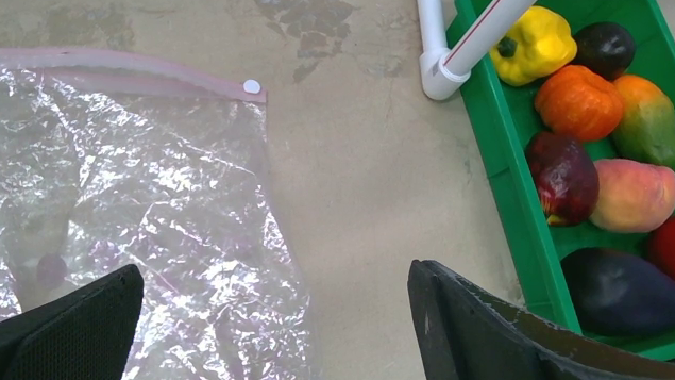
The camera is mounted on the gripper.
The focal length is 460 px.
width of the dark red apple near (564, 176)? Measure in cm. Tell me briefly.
I'd estimate 5.6 cm.
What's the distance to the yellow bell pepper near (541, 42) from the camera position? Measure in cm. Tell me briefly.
About 43.7 cm from the camera.
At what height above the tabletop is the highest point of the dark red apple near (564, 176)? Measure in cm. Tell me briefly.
Its top is 7.0 cm up.
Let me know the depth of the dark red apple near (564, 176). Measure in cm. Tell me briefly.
The camera is 39.7 cm from the dark red apple near (564, 176).
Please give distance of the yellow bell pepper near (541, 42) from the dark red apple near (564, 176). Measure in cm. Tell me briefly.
I'd say 13.7 cm.
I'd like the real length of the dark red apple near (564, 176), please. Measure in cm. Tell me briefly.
Maybe 8.4 cm.
